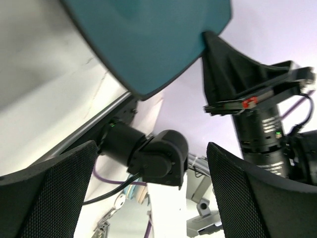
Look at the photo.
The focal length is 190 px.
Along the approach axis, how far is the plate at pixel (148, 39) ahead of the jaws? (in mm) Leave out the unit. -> 74
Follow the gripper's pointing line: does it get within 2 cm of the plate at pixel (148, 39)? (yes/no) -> no
